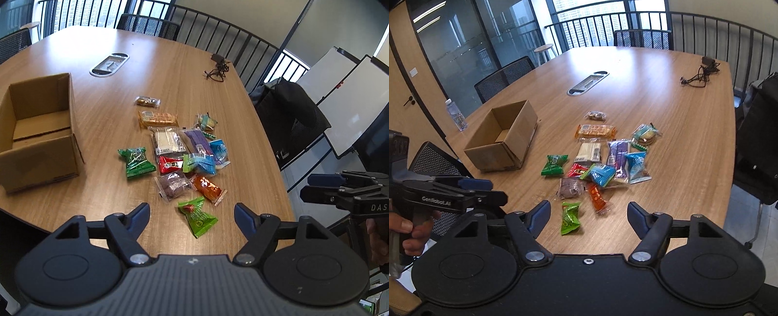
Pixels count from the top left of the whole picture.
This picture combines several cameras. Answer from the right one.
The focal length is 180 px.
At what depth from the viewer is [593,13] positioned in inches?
71.92

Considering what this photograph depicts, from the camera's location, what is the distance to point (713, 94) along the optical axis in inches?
20.60

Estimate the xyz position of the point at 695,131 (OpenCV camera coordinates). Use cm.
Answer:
(28.6, -8.0, 42.5)

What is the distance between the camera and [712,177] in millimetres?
327

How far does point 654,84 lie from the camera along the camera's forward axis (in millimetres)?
626

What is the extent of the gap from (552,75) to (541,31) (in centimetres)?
202.4

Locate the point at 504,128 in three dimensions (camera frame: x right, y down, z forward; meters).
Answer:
(-0.305, -0.120, 0.607)

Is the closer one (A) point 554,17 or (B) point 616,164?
(B) point 616,164

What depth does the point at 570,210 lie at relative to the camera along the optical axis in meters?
0.326

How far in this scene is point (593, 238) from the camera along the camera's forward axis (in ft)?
1.002

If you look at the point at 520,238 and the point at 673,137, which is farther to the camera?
the point at 673,137

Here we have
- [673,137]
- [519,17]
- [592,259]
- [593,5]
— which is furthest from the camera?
[519,17]

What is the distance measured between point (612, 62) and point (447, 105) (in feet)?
2.871

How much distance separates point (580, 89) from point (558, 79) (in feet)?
0.748

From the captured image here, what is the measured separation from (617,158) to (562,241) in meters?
0.203

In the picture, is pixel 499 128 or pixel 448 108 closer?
pixel 499 128

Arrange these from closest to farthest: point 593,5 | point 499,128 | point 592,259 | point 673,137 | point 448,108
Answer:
point 592,259 → point 673,137 → point 499,128 → point 448,108 → point 593,5

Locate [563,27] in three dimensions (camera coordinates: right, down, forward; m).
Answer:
(-0.357, -1.912, 2.075)

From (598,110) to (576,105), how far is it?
3.89 inches

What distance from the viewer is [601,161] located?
16.24 inches

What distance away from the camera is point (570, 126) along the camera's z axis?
55.0 centimetres

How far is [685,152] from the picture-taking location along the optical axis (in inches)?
15.22

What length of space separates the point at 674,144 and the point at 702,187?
0.440 ft
